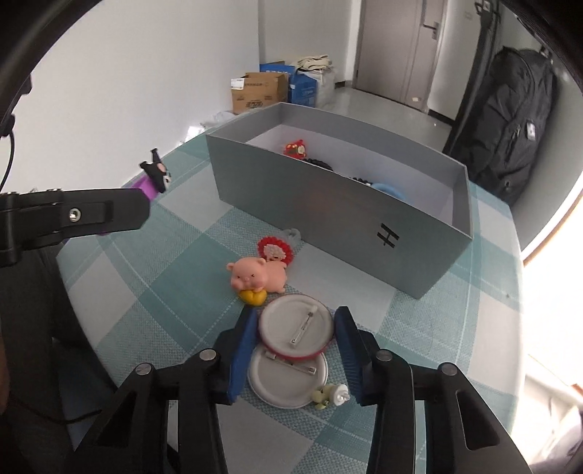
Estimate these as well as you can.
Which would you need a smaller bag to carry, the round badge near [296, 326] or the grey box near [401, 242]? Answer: The round badge
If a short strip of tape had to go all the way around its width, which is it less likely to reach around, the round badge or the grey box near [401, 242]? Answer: The grey box
